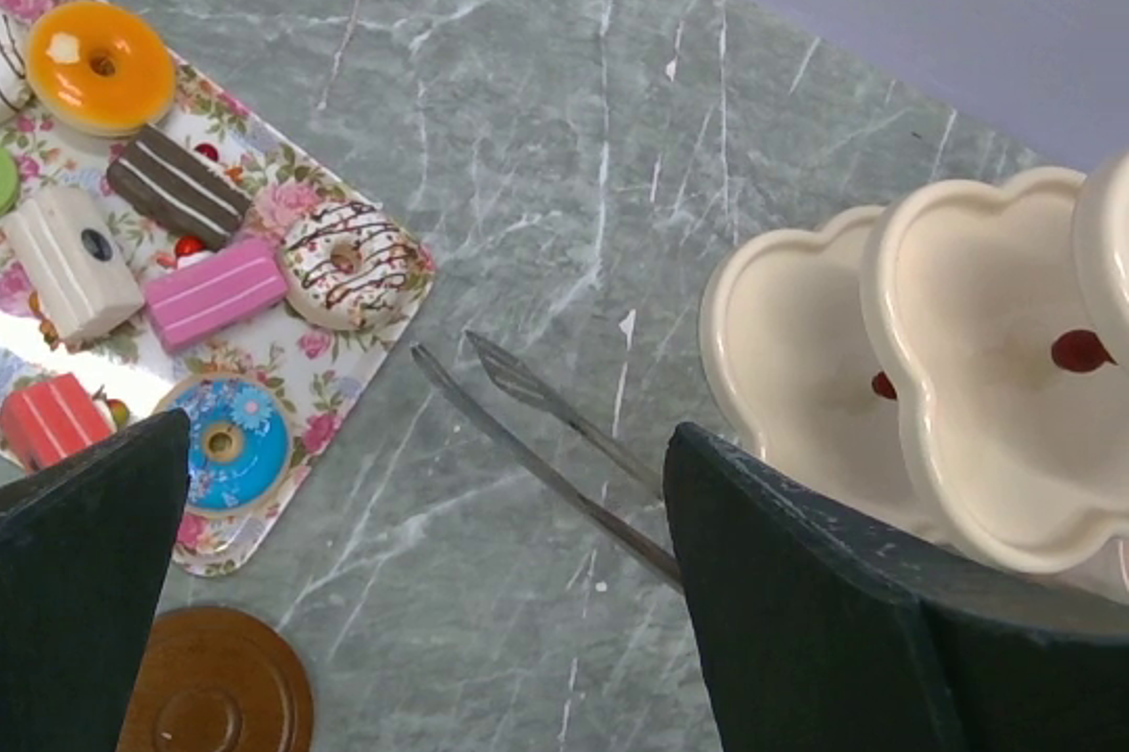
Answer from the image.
In a list sorted by decreasing x-coordinate, would an object exactly at the image centre come after or before the orange doughnut?
Answer:
before
If you faced the camera, which of your ears, left or right, would be nearer to the orange doughnut?
Answer:
right
